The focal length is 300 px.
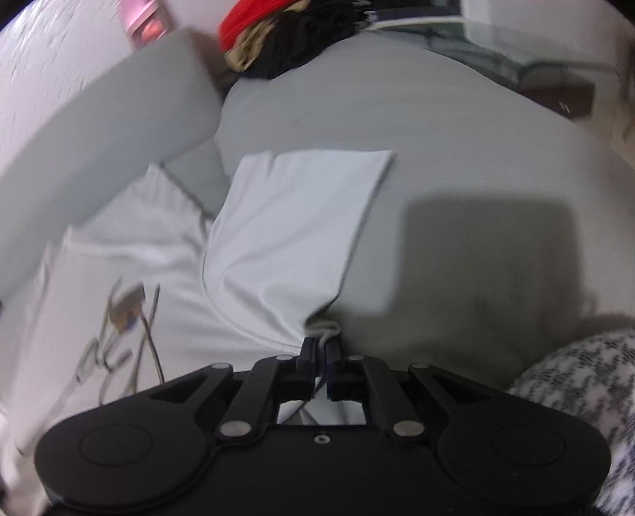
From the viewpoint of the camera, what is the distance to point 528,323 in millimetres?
106

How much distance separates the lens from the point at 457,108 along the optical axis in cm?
17.4

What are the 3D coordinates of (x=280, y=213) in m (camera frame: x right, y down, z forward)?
(-0.032, -0.043, 0.209)

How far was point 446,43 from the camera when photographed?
45.6 cm

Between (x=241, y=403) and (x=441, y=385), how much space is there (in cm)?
5.8

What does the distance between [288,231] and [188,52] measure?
487mm

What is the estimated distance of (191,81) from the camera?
1.383 feet

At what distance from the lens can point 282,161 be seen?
9.30 inches

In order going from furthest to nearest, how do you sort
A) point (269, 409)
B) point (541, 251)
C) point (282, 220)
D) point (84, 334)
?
point (84, 334)
point (282, 220)
point (541, 251)
point (269, 409)

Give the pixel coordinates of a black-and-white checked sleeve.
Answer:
[587, 401]

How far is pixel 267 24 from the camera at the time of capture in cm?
31.9

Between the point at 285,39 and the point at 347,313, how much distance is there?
0.398 meters

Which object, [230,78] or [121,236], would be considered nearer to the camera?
[121,236]

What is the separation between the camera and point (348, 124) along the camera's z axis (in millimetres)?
217

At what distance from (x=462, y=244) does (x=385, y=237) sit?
4.3 centimetres

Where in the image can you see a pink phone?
(146, 24)

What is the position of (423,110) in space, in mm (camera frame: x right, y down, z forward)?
(72, -119, 185)

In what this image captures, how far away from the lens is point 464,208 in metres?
0.139

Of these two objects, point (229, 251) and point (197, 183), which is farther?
point (197, 183)
